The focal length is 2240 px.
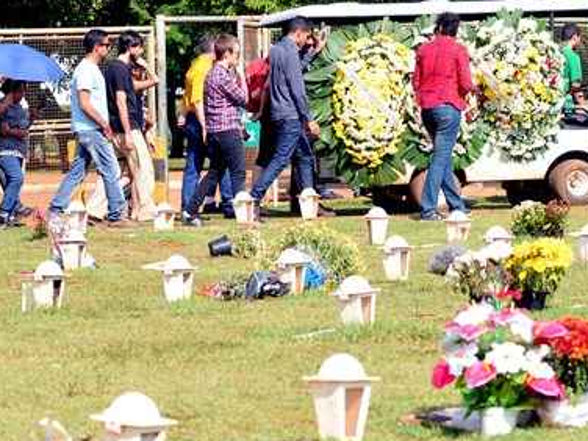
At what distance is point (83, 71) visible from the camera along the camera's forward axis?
2268 cm

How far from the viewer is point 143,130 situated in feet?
82.6

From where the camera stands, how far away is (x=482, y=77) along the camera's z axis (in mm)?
25348

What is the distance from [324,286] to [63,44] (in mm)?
14994

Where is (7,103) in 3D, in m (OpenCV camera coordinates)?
(-3.17, -1.29, 24.68)

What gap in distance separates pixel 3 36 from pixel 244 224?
8.21m

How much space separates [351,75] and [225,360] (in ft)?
43.3

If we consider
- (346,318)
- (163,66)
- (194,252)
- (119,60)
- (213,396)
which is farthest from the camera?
(163,66)

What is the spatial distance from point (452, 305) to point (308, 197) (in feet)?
30.3

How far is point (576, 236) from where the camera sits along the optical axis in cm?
1886

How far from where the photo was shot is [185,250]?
2032cm

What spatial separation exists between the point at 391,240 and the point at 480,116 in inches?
352

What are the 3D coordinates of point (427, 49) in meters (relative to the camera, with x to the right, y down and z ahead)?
(1.37, -1.76, 22.97)

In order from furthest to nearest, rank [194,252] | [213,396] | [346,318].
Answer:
1. [194,252]
2. [346,318]
3. [213,396]

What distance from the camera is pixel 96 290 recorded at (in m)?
16.8

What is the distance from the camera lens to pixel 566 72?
26241 millimetres

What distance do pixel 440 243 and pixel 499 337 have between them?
11.3m

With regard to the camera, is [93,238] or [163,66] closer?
[93,238]

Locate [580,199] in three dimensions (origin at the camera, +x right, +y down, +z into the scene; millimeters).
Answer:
(3302, -243, 25826)

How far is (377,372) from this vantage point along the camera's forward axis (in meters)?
11.5

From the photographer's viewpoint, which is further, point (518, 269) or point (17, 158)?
point (17, 158)

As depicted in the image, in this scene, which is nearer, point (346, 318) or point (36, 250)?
point (346, 318)

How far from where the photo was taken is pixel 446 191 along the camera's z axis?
23.0 m
